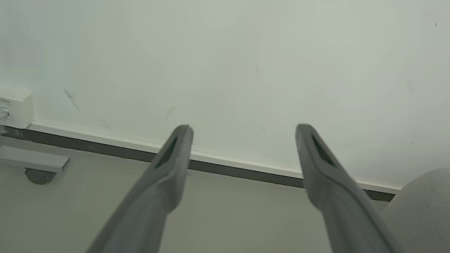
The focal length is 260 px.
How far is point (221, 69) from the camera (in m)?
0.667
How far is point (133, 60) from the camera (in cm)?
64.6
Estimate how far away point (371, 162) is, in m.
0.844
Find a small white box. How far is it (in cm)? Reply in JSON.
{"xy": [13, 104], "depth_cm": 64.0}
